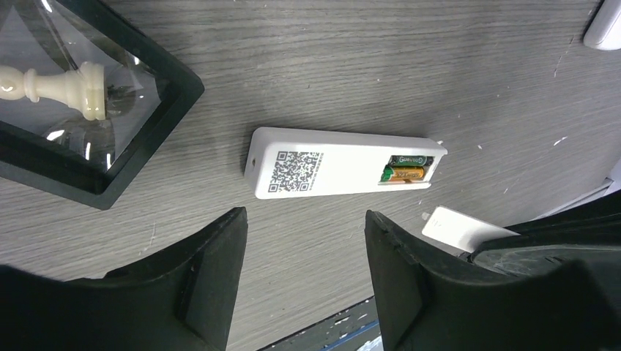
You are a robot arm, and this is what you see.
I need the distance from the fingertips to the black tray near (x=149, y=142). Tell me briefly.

Approximately 7.3 cm.

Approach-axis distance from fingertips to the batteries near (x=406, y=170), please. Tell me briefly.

Close to 6.5 cm.

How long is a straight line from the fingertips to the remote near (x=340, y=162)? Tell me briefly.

My estimate: 4.9 cm.

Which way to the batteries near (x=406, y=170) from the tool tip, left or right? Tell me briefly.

Right.

